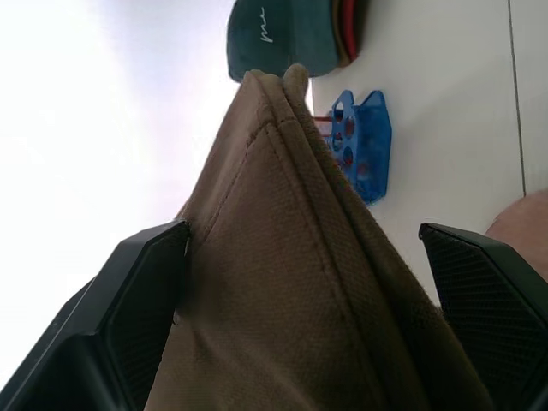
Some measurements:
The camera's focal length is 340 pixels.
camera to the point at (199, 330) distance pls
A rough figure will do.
9 cm from the camera.

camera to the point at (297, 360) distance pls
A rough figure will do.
6 cm from the camera.

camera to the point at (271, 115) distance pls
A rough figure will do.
7 cm from the camera.

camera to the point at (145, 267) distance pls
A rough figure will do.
7 cm from the camera.

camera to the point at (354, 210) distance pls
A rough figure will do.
7 cm from the camera.

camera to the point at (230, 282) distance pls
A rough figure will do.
8 cm from the camera.

